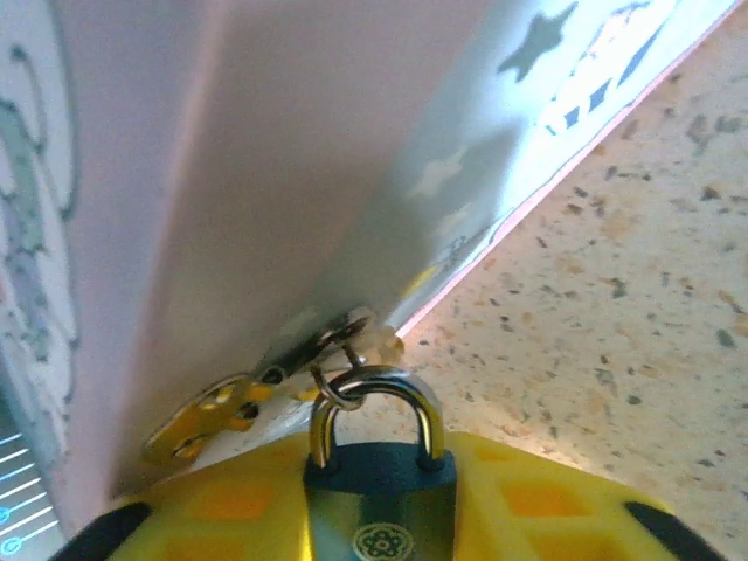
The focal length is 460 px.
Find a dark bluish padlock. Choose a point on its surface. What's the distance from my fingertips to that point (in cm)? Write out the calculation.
Where the fingertips would meet: at (380, 453), depth: about 9.4 cm
Dark bluish padlock: at (380, 497), depth: about 6.7 cm
Forward = object depth - fingertip depth = 6.7 - 9.4 = -2.7 cm
Right of the fingertips: about 0.0 cm
Down from the fingertips: about -0.4 cm
Straight-line distance = sqrt(forward^2 + right^2 + down^2) = sqrt((-2.7)^2 + 0.0^2 + (-0.4)^2) = 2.7 cm
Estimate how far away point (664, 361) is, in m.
0.08
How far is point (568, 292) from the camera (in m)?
0.09
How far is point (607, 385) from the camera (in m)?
0.09
